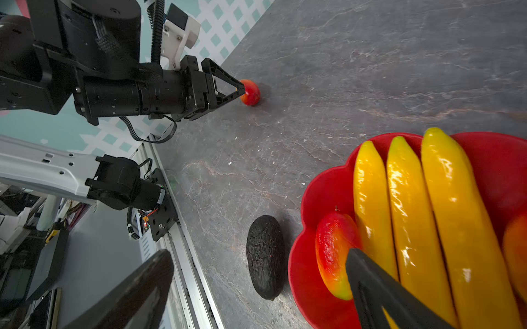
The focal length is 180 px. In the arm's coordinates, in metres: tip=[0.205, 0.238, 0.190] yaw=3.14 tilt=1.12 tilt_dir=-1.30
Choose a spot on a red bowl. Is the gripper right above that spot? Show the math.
Red bowl: pixel (333, 311)
Going straight down, the gripper lands at: (320, 275)
Gap right in the picture ≈ 0.003 m
Gap up in the picture ≈ -0.029 m
Picture right, in the arm's axes = (cos(yaw), sin(yaw)) = (cos(3.14), sin(3.14)) = (-1.000, 0.002)
Picture up, in the arm's axes = (-sin(yaw), cos(yaw)) = (-0.002, -1.000)
Move = gap right * picture right + gap up * picture up = 0.003 * (-1.000, 0.002) + (-0.029) * (-0.002, -1.000) = (-0.003, 0.029) m
Target = tip + move = (0.205, 0.238) + (-0.003, 0.029) = (0.202, 0.267) m
Length of the move = sqrt((-0.003)^2 + 0.029^2) = 0.029 m
Lined up (within 0.02 m)? 0.029 >= 0.02, so no
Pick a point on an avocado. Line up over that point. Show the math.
Avocado: pixel (266, 246)
Going straight down, the gripper lands at: (320, 275)
Gap right in the picture ≈ -0.063 m
Gap up in the picture ≈ 0.032 m
Picture right, in the arm's axes = (cos(yaw), sin(yaw)) = (cos(3.14), sin(3.14)) = (-1.000, 0.002)
Picture up, in the arm's axes = (-sin(yaw), cos(yaw)) = (-0.002, -1.000)
Move = gap right * picture right + gap up * picture up = -0.063 * (-1.000, 0.002) + 0.032 * (-0.002, -1.000) = (0.063, -0.032) m
Target = tip + move = (0.205, 0.238) + (0.063, -0.032) = (0.268, 0.206) m
Length of the move = sqrt(0.063^2 + (-0.032)^2) = 0.071 m
Already lined up (within 0.02 m)? 0.071 >= 0.02, so no
